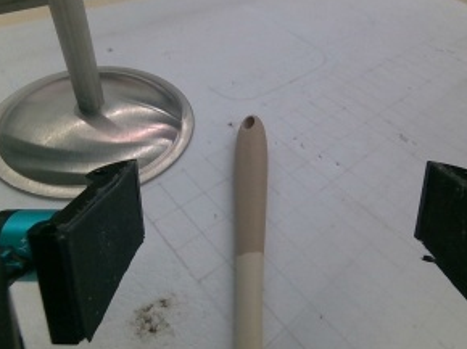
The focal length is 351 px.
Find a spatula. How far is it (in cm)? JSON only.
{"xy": [250, 218], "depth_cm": 21.3}
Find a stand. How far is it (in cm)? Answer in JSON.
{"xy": [89, 127], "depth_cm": 24.8}
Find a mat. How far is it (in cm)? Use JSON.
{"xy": [386, 90], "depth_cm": 34.3}
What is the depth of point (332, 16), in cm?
44.9
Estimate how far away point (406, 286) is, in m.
0.202
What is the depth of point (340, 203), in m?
0.239
